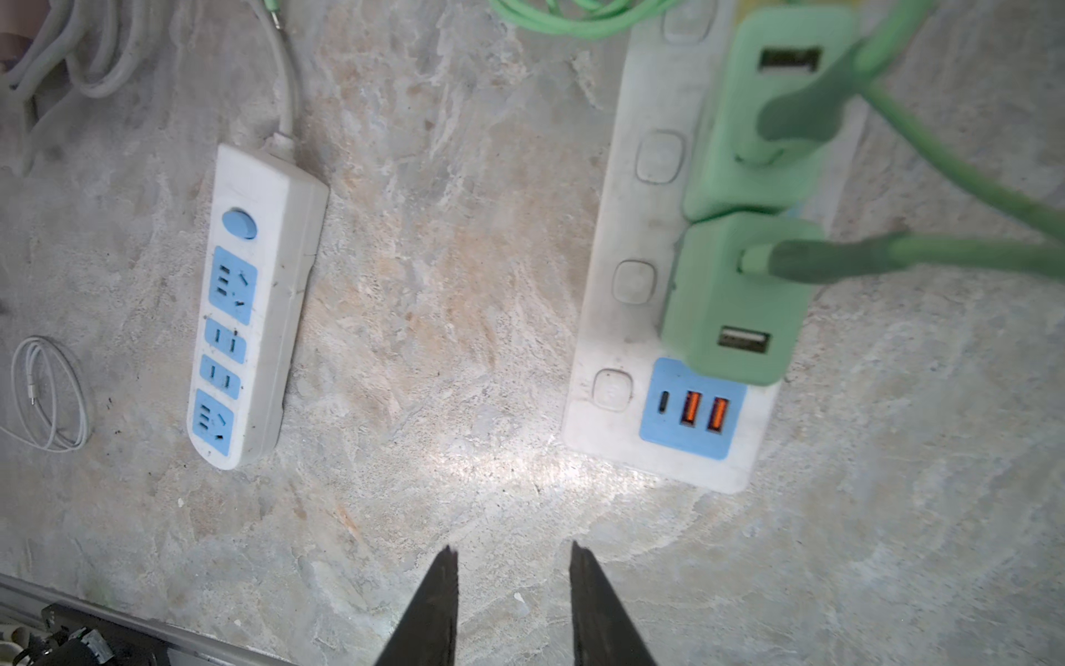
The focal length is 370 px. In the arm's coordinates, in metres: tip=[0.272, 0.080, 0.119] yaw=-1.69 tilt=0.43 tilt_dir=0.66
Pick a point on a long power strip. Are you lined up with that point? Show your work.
Long power strip: pixel (678, 47)
Going straight down, the gripper lands at: (573, 443)
Offset right in the image ≈ 0.033 m
Offset up in the image ≈ 0.143 m
Image right, in the arm's axes = (cos(yaw), sin(yaw)) = (cos(-1.69), sin(-1.69)) = (-0.119, -0.993)
Image up, in the arm's axes = (-sin(yaw), cos(yaw)) = (0.993, -0.119)
Move = offset right × image right + offset up × image up = 0.033 × (-0.119, -0.993) + 0.143 × (0.993, -0.119) = (0.138, -0.050) m
Target = tip + move = (0.272, 0.080) + (0.138, -0.050) = (0.410, 0.030) m
Length of the move = √(0.138² + (-0.050)²) = 0.147 m
Lined up (within 0.02 m)? 0.147 ≥ 0.02, so no
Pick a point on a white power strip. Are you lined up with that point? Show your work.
White power strip: pixel (268, 209)
Going straight down, the gripper lands at: (573, 443)
Offset right in the image ≈ -0.170 m
Offset up in the image ≈ 0.104 m
Image right, in the arm's axes = (cos(yaw), sin(yaw)) = (cos(-1.69), sin(-1.69)) = (-0.119, -0.993)
Image up, in the arm's axes = (-sin(yaw), cos(yaw)) = (0.993, -0.119)
Move = offset right × image right + offset up × image up = -0.170 × (-0.119, -0.993) + 0.104 × (0.993, -0.119) = (0.124, 0.156) m
Target = tip + move = (0.272, 0.080) + (0.124, 0.156) = (0.396, 0.236) m
Length of the move = √(0.124² + 0.156²) = 0.199 m
Lined up (within 0.02 m)? 0.199 ≥ 0.02, so no
